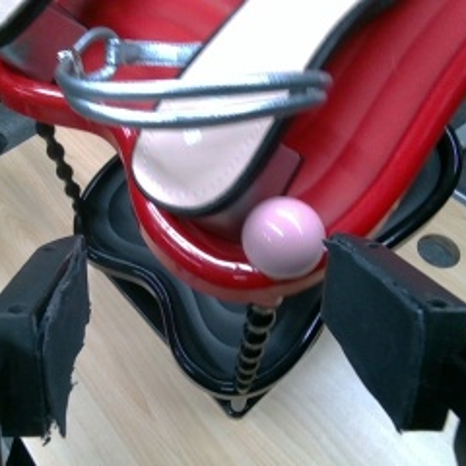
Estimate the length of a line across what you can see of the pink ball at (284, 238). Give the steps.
Actual size: about 3.0 cm
Edge pixels: (284, 197), (284, 278)
Size in pixels = 278 - 197 = 81 px
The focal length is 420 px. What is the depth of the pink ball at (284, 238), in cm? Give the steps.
Depth = focal length * actual size / size in pixels = 420 * 3.0 / 81 = 15.6 cm
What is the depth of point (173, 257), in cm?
18.6
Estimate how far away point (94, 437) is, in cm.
44.0
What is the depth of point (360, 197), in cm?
17.4
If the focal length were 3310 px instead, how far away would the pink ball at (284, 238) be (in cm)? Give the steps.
Depth = focal length * actual size / size in pixels = 3310 * 3.0 / 81 = 122.6 cm
